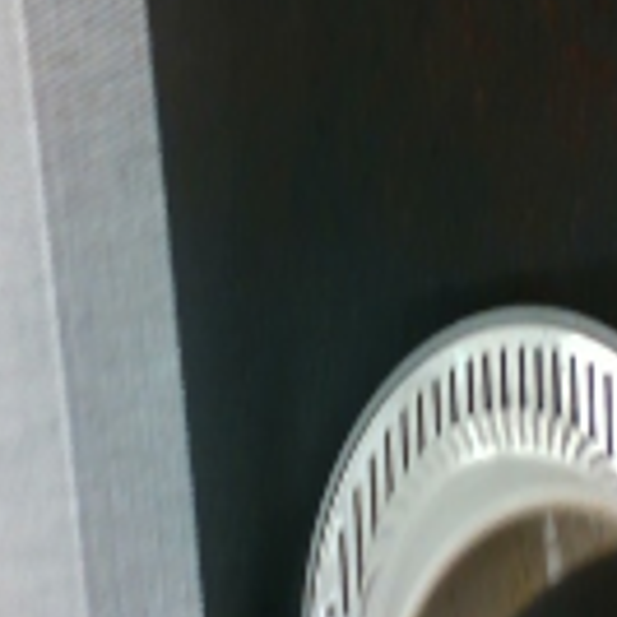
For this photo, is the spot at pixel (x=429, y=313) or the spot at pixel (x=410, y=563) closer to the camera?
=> The spot at pixel (x=410, y=563)
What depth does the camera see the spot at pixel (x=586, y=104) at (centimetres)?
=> Approx. 39.5 centimetres
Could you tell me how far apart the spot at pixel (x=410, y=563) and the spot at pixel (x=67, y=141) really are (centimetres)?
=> Approx. 16.5 centimetres
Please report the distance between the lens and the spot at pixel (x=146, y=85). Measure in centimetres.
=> Approx. 40.0 centimetres
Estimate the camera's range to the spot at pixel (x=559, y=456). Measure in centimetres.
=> Approx. 35.6 centimetres
